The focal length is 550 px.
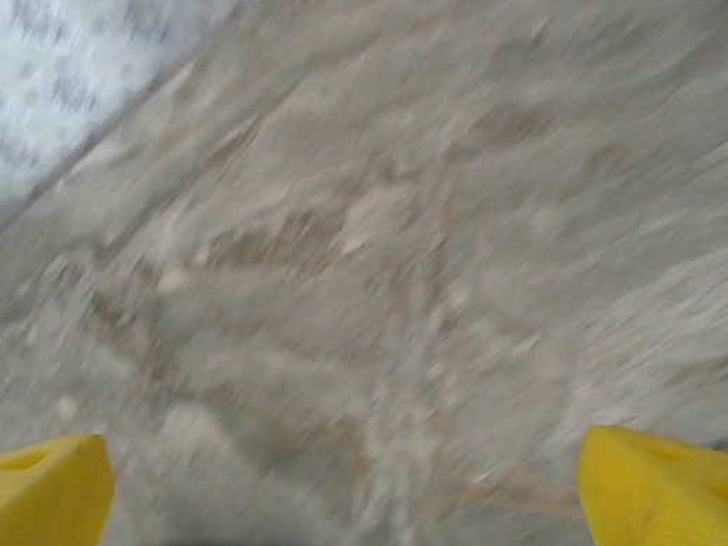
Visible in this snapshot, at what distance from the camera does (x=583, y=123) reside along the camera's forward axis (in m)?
0.242

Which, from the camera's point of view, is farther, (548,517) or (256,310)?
(256,310)

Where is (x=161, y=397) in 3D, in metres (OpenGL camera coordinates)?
(-0.139, -0.085, -0.371)

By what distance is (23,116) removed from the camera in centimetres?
47.8

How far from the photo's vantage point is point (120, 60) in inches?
17.36

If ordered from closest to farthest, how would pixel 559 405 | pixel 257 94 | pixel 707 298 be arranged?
pixel 707 298, pixel 559 405, pixel 257 94

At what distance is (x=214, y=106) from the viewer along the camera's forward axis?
16.57 inches

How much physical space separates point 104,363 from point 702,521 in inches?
17.12

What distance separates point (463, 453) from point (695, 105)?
0.170 meters

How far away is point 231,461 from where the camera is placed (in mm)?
319

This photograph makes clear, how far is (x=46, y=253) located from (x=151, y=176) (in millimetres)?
175

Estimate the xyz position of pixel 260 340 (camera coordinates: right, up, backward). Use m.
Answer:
(-0.062, -0.040, -0.328)

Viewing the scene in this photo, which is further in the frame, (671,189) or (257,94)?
(257,94)

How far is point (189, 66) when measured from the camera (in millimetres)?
459

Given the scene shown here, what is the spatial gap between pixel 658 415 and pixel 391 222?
0.150 meters

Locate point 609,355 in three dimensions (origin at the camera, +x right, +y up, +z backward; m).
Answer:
(0.094, -0.032, -0.215)

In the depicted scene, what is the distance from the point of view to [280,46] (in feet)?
1.277

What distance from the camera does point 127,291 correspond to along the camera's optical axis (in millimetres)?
429

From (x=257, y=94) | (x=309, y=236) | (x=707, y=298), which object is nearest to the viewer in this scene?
(x=707, y=298)

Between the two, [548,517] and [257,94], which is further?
[257,94]

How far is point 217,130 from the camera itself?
41.1 centimetres

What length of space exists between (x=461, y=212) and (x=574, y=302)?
7.0 centimetres

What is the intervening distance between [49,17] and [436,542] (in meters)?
0.441
